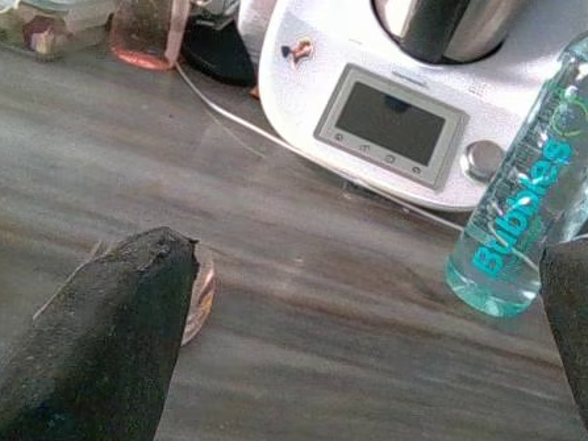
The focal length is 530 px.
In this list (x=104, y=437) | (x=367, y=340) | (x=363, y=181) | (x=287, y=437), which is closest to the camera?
(x=104, y=437)

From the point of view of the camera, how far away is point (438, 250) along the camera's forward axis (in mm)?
447

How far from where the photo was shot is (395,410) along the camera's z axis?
26.9 centimetres

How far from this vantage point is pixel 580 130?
1.039 feet

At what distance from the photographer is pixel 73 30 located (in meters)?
0.525

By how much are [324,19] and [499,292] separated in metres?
0.316

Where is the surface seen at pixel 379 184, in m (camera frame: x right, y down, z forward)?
(0.078, -0.032, 0.479)

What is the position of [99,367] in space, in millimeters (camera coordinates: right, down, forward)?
(-23, 18, 66)

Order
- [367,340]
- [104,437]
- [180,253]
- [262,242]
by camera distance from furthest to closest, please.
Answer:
[262,242] > [367,340] > [180,253] > [104,437]

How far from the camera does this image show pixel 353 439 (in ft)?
0.801

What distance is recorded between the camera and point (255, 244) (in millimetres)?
361

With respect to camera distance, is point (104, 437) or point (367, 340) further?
point (367, 340)

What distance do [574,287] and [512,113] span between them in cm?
46.3

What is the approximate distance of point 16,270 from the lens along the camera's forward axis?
0.262 m

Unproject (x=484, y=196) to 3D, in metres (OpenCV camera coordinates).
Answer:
(0.137, -0.017, 0.374)

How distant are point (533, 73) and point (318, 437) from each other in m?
0.439

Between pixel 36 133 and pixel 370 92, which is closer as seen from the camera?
pixel 36 133

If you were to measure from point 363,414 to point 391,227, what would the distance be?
0.734 ft

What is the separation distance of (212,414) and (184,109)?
1.190 ft

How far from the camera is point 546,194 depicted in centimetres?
33.5

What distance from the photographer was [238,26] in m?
0.667

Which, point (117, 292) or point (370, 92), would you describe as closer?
point (117, 292)

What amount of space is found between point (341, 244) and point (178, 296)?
31.6cm
